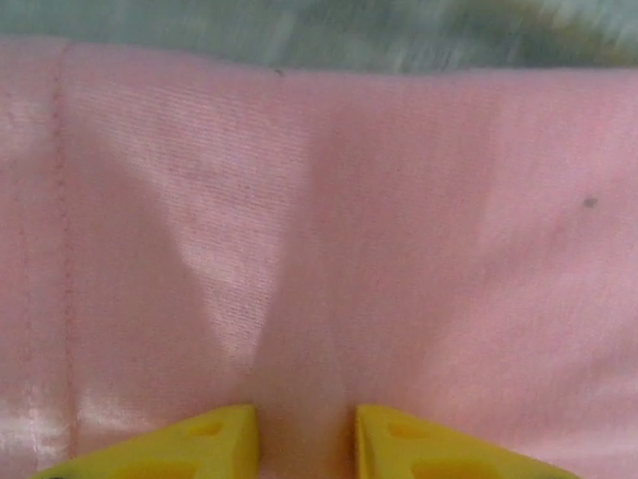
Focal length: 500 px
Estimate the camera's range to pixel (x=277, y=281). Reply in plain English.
The distance between the lens and pixel (x=277, y=281) is 8.5 centimetres.

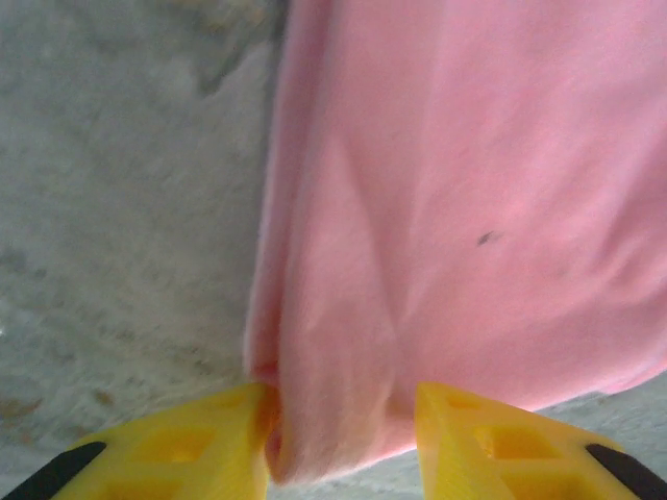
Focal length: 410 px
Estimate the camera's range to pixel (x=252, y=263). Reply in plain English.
The distance between the lens and pixel (x=252, y=263) is 8.3 centimetres.

